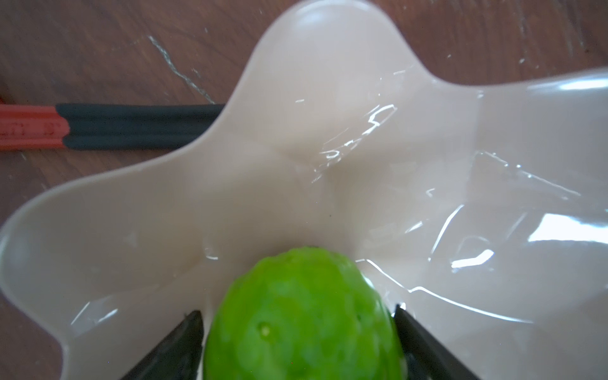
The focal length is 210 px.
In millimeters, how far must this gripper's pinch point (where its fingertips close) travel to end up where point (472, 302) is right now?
97

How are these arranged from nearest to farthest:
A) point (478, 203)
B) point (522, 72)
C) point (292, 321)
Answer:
point (292, 321) < point (478, 203) < point (522, 72)

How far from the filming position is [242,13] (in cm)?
12.1

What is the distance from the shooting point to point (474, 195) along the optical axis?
0.102 metres

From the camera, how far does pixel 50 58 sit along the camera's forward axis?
0.121 metres

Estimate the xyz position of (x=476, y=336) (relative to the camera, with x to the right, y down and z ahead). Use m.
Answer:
(0.096, 0.070, 0.115)

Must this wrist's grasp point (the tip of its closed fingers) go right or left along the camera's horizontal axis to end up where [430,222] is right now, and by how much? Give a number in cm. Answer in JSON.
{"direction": "right", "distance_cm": 6.9}

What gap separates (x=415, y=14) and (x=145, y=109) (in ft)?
0.511

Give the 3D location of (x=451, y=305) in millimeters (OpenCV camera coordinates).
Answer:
(84, 56, 117)

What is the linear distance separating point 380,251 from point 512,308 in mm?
69

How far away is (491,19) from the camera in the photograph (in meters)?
0.125

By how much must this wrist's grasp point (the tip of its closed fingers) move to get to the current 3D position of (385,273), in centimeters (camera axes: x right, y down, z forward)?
(4.9, -1.1, 2.5)

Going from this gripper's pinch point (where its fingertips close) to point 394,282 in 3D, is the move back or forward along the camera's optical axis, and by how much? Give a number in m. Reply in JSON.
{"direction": "forward", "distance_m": 0.026}

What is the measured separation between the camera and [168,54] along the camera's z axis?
12.2 centimetres

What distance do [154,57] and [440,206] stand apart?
0.174 meters

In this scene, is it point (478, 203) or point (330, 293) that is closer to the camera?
point (330, 293)

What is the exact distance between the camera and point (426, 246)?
11.5 centimetres

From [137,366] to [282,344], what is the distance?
45mm

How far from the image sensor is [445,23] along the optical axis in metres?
0.124

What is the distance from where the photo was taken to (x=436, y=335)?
119 mm

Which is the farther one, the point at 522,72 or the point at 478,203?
the point at 522,72

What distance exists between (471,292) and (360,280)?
3.31 inches

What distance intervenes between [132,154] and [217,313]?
104 millimetres

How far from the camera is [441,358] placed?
65 millimetres

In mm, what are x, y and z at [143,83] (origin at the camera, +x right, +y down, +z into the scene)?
(-89, -61, 122)

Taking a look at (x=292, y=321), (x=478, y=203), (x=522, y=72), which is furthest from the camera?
(x=522, y=72)
